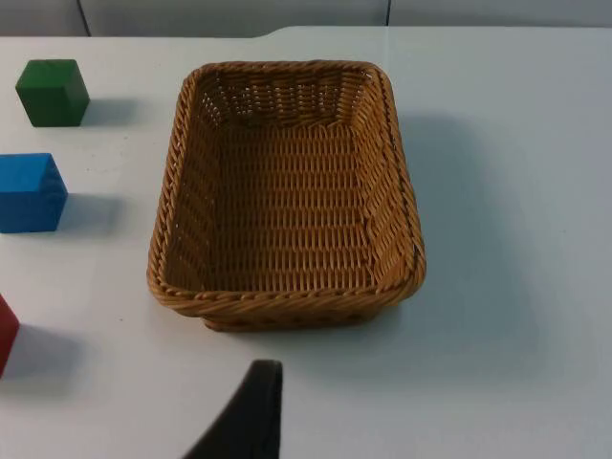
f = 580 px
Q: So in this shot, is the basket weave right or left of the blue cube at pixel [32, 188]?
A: Right.
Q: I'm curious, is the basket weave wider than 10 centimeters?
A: Yes.
